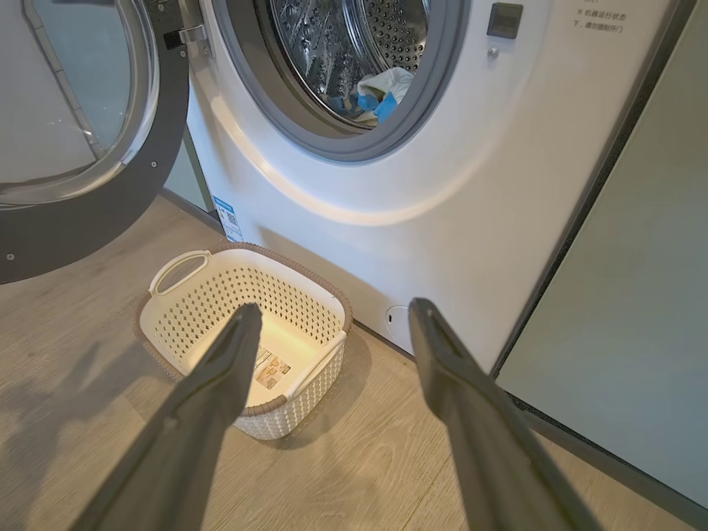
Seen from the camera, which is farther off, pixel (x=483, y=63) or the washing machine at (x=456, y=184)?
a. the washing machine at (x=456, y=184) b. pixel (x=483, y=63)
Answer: a
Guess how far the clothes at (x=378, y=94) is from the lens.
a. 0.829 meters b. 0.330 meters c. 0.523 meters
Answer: c
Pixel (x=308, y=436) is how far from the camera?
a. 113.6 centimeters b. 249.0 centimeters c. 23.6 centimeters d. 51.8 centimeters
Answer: d
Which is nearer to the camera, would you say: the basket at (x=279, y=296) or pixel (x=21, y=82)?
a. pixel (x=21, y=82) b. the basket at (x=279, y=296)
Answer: b
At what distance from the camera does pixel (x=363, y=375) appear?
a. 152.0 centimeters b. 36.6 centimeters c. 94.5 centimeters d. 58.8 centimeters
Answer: d
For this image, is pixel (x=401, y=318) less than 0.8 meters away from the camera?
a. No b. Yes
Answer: b
